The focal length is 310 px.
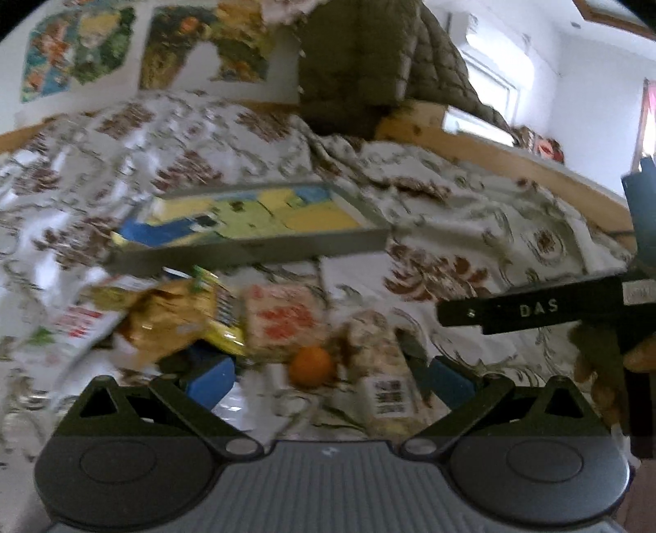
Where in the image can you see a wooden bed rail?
(513,159)

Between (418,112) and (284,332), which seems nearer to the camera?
(284,332)

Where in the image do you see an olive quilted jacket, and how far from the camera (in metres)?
(368, 69), 0.714 metres

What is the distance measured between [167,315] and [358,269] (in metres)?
0.239

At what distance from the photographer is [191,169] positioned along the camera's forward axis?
592 millimetres

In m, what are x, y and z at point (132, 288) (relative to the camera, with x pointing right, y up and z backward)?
(-0.193, -0.003, -0.249)

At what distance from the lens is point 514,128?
1817 millimetres

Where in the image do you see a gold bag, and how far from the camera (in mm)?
(163,324), 196 mm

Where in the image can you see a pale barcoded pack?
(385, 369)

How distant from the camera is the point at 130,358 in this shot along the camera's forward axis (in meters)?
0.188

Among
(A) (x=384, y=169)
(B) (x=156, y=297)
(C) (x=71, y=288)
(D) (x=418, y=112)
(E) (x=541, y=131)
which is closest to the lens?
(B) (x=156, y=297)

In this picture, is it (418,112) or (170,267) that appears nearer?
(170,267)

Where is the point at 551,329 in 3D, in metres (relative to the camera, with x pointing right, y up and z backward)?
(0.285, -0.058, -0.317)

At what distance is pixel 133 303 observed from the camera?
8.49 inches

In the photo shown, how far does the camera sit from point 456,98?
0.785 m

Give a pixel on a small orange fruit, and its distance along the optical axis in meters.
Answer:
[312, 365], 0.234 meters

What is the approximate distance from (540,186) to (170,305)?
0.529 metres

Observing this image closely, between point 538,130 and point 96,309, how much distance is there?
10.021ft

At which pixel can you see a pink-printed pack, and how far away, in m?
(283, 320), 0.274 m

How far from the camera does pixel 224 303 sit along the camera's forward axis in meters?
0.270

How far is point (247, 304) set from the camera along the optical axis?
286 millimetres

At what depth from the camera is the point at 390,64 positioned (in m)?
0.677

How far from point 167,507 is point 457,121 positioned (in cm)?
86.9
